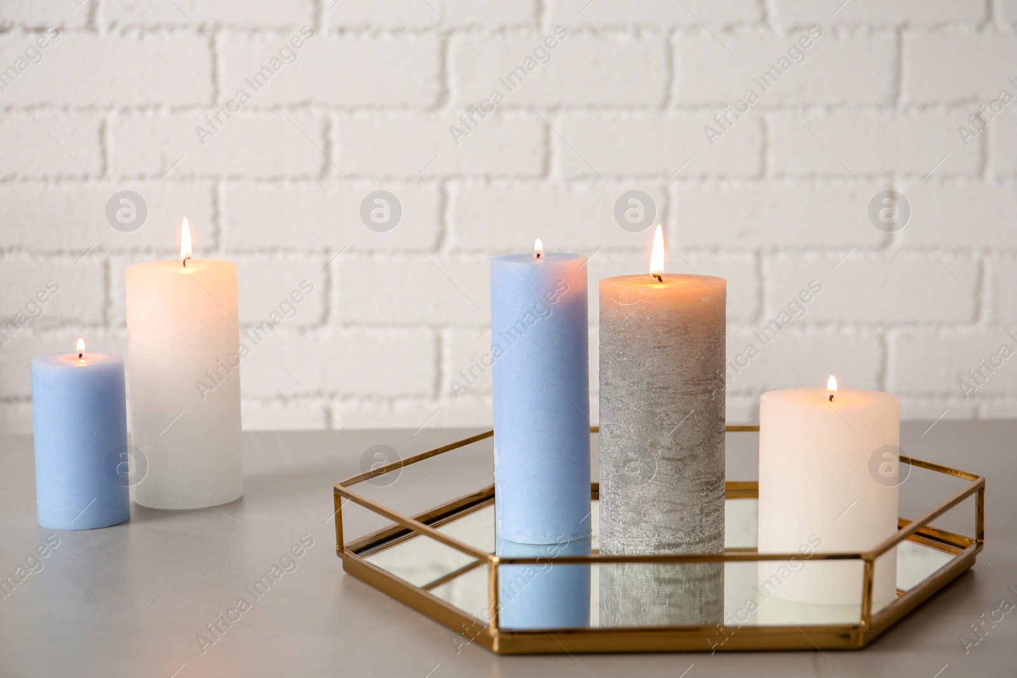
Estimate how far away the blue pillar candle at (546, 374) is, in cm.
134.0
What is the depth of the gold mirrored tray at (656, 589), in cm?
127.2
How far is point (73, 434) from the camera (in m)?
1.411
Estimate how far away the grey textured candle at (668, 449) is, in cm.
130.1
